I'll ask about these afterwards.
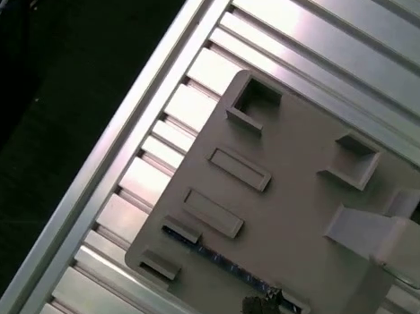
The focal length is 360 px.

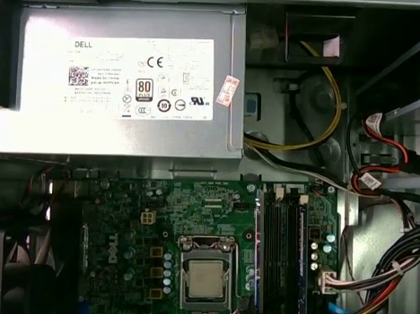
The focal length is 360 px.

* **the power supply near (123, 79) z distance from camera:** 188 mm
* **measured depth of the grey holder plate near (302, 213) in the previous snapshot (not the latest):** 310 mm
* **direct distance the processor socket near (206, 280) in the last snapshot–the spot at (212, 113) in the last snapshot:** 181 mm
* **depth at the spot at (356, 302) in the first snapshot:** 301 mm
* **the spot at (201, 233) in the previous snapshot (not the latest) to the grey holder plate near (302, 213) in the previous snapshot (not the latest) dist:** 92 mm
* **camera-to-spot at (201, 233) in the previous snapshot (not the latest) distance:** 315 mm
